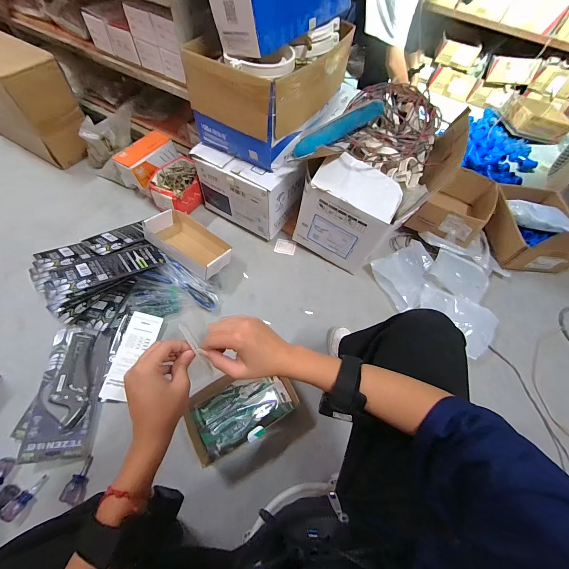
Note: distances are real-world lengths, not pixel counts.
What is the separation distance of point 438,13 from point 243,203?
142.2 cm

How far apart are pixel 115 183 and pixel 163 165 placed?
0.26 meters

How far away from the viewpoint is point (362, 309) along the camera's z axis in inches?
33.58

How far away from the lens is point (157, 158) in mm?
949

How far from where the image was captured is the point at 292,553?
31.1 centimetres

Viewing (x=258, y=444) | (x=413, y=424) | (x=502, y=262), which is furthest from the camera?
(x=502, y=262)

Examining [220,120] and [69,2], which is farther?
[69,2]

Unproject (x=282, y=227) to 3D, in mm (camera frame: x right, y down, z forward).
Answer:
(-7, -201, 984)

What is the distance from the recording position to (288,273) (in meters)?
0.92

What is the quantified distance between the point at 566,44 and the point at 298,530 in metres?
1.92

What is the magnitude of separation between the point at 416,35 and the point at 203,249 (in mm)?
1448

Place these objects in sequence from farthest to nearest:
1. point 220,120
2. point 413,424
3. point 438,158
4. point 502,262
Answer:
point 502,262 → point 438,158 → point 220,120 → point 413,424

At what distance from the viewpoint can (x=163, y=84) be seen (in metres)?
0.84

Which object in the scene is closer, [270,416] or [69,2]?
[270,416]

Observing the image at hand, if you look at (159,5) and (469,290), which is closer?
(159,5)

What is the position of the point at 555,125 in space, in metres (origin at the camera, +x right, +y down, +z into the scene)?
(1.172, -0.686, 1.202)

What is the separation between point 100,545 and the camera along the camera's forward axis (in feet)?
0.73

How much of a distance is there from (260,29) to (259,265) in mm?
588

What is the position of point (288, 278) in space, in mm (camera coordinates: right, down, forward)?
(14, -20, 911)

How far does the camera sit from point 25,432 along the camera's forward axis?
0.61 metres

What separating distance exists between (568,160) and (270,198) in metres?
1.08

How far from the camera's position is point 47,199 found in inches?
39.81

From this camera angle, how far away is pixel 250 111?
2.269 feet
